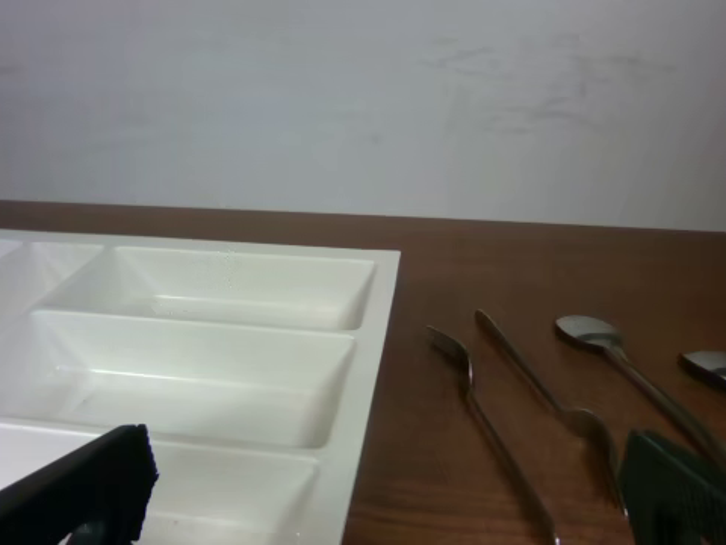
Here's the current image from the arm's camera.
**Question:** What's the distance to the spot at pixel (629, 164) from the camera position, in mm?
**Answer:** 538 millimeters.

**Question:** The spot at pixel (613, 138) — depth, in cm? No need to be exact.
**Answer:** About 53 centimeters from the camera.

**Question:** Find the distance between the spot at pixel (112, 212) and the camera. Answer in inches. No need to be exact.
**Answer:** The camera is 26 inches from the spot at pixel (112, 212).

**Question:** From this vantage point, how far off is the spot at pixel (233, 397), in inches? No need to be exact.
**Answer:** Somewhere near 14 inches.

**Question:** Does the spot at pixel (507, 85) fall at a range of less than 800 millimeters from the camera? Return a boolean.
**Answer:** true

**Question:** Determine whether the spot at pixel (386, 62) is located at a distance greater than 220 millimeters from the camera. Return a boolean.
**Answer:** true

